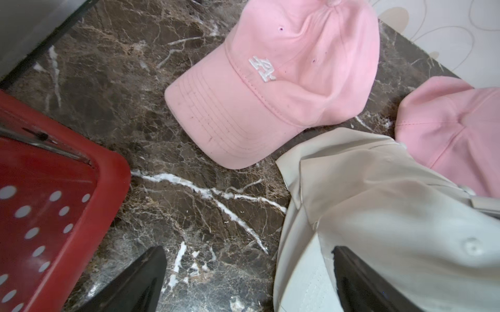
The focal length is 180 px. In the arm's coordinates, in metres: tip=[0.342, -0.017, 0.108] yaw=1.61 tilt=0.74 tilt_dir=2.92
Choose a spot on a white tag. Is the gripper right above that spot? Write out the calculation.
White tag: pixel (259, 63)
Spot straight below the gripper: (227, 227)
Error right in the image ≈ 0.023 m
Error up in the image ≈ 0.154 m
Image right, in the arm's axes = (cos(yaw), sin(yaw)) = (cos(1.61), sin(1.61)) = (-0.039, 0.999)
Image up, in the arm's axes = (-sin(yaw), cos(yaw)) = (-0.999, -0.039)
Move = error right × image right + error up × image up = 0.023 × (-0.039, 0.999) + 0.154 × (-0.999, -0.039) = (-0.155, 0.017) m
Target = tip + move = (0.342, -0.017) + (-0.155, 0.017) = (0.187, 0.000) m
Length of the move = √((-0.155)² + 0.017²) = 0.156 m
Lined up (within 0.02 m)? 0.156 ≥ 0.02, so no
